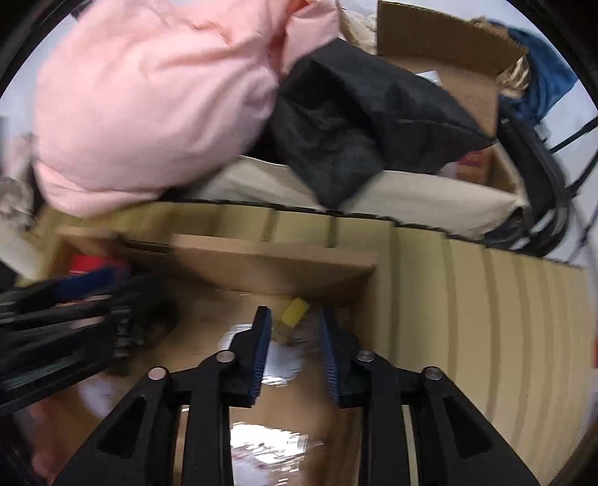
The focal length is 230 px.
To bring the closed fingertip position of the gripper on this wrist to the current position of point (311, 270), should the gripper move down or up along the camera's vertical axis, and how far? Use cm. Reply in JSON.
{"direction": "up", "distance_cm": 2.7}

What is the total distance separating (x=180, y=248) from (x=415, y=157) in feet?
0.62

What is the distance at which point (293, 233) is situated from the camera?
0.645 ft

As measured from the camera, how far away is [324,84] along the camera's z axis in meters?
0.15

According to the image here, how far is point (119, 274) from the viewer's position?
14.0cm

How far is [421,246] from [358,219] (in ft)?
0.20

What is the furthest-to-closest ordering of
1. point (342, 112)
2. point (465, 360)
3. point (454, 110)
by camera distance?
point (342, 112) → point (465, 360) → point (454, 110)

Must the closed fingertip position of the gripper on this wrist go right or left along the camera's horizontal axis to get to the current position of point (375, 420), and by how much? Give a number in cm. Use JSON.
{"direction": "right", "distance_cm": 2.0}

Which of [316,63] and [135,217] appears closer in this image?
[316,63]

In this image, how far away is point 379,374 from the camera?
2.55 inches

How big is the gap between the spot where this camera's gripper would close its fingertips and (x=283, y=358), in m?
0.04

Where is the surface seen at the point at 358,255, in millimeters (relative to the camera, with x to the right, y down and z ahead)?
(32, 1, 113)

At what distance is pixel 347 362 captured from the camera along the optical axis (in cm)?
7.7

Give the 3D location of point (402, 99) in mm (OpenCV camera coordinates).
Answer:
(76, -109, 123)

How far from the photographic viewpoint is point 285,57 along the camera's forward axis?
162 mm

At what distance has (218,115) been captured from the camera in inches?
5.85

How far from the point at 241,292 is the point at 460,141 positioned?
0.682 ft

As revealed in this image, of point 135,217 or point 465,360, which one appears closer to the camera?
point 465,360

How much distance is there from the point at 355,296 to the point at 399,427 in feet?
0.33

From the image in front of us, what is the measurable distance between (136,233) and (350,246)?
22.4 centimetres

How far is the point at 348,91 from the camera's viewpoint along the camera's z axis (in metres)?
0.15

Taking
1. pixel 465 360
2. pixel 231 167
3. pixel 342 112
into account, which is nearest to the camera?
pixel 465 360

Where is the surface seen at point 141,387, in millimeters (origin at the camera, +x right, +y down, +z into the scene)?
(-51, 44, 53)

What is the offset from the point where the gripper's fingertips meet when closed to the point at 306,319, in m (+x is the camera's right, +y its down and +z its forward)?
(0.007, 0.011, 0.028)

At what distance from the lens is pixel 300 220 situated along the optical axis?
0.665 feet

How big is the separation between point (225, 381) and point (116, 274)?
13.7 centimetres
